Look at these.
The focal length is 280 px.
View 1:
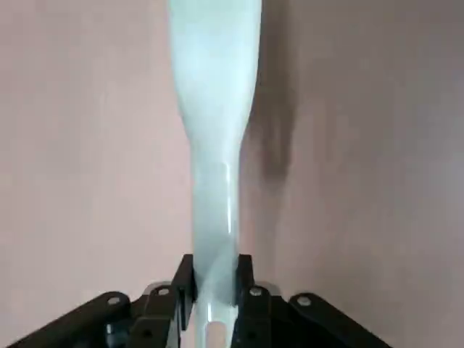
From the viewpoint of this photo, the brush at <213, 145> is 148 millimeters away.
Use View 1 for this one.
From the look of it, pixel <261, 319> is 86 millimeters from the camera.
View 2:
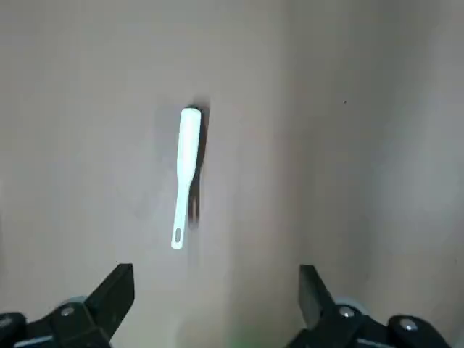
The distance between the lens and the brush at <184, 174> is 568 millimeters.
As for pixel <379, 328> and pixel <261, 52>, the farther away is pixel <261, 52>.
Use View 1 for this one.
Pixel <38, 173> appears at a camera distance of 284 millimeters.
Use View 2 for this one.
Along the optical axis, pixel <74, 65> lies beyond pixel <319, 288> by 461 millimeters.
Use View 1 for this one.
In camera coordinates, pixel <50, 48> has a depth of 239 millimeters.
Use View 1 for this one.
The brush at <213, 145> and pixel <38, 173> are 233 millimeters apart.
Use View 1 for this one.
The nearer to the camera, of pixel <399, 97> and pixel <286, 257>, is pixel <399, 97>.
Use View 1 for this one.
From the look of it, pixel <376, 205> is 260 millimeters from the camera.
